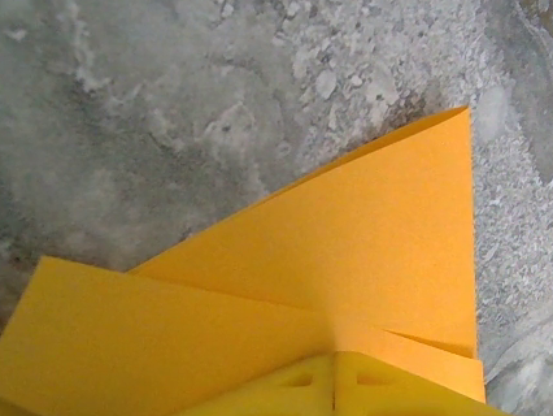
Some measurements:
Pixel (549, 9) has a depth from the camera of 4.2 inches.
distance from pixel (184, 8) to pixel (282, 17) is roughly 0.6 inches
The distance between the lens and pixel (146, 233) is 2.6 inches.
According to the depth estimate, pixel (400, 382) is 3.0 inches from the camera.
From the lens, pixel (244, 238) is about 2.8 inches away.
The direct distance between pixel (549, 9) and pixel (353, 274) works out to 3.0 inches.
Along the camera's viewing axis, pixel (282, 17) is 2.7 inches out.
